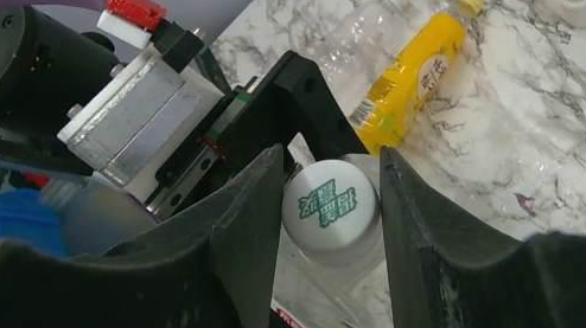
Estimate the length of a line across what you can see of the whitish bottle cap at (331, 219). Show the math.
Real size ≈ 3.1 cm
Opposite edges: (331, 160), (331, 265)
Size in the image = 265 - 160 = 105 px
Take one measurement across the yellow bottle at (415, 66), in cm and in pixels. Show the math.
Real size ≈ 5.2 cm
Opposite edges: (399, 55), (437, 82)
Size in the image = √((437 - 399)² + (82 - 55)²) = 47 px
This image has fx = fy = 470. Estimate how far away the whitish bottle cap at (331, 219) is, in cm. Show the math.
Depth = focal length · real size / size in the image = 470 · 3.1 / 105 = 13.9 cm
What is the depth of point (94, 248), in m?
0.752
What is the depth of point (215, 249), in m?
0.075
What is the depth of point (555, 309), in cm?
3.1
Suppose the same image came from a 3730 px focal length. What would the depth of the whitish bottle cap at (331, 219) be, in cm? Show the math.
Depth = focal length · real size / size in the image = 3730 · 3.1 / 105 = 110.1 cm
